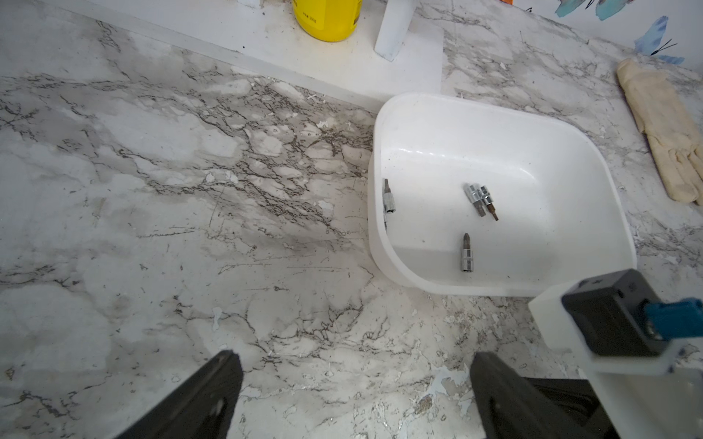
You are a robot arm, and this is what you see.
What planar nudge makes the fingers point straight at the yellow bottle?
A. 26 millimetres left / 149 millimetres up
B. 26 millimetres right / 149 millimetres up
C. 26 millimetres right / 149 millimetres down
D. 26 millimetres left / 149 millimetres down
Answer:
A
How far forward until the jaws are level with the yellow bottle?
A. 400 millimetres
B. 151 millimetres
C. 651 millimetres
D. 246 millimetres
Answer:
D
